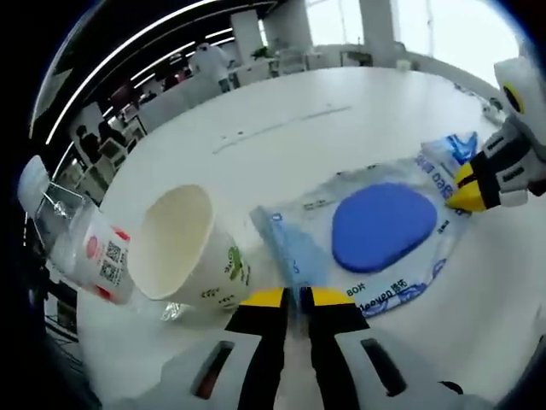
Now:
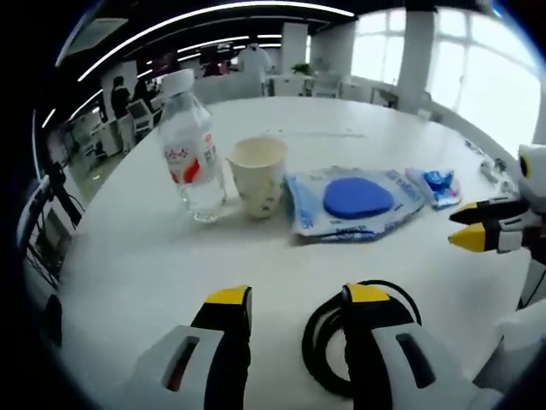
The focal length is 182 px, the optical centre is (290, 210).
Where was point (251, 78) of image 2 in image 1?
[207, 78]
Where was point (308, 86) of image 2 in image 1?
[273, 68]
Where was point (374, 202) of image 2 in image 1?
[405, 230]
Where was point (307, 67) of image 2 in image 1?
[266, 50]
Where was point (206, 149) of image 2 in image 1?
[99, 265]
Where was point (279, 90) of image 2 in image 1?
[244, 81]
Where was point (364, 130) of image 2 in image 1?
[349, 99]
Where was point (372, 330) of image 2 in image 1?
on the gripper
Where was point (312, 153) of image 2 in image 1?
[289, 155]
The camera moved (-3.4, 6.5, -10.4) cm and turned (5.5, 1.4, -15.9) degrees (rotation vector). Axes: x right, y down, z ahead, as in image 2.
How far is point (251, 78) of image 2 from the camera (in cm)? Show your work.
Same point in image 1: (207, 78)
Lens distortion: too large to triangulate
Depth by eye ~ 83.7 cm
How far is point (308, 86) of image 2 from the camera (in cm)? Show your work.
Same point in image 1: (273, 68)
Lens distortion: too large to triangulate
Depth by eye ~ 255.2 cm
